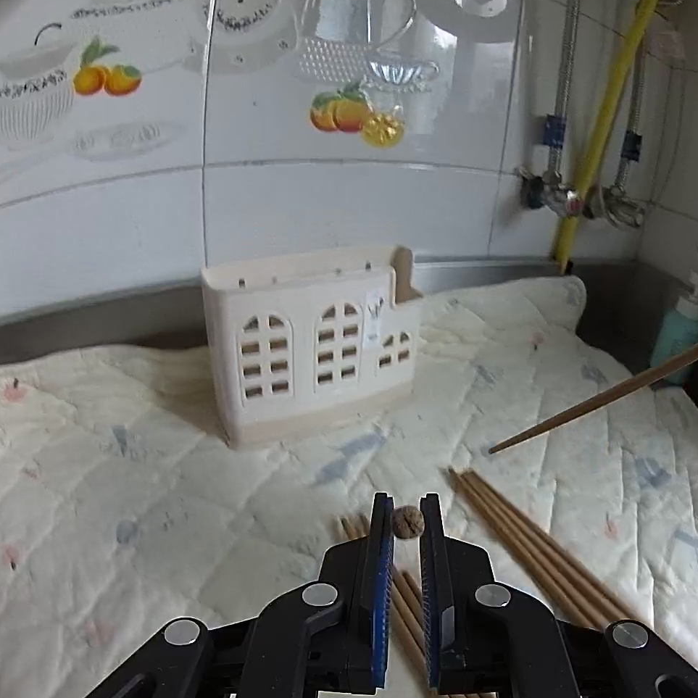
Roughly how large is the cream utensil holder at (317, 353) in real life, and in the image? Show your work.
True size: about 15.6 cm
Edge pixels: (303, 253), (327, 427)
Size in pixels = sqrt((327 - 303)^2 + (427 - 253)^2) = 176 px
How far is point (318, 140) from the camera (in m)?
0.373
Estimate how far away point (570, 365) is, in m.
0.549
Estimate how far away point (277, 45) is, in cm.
30.0
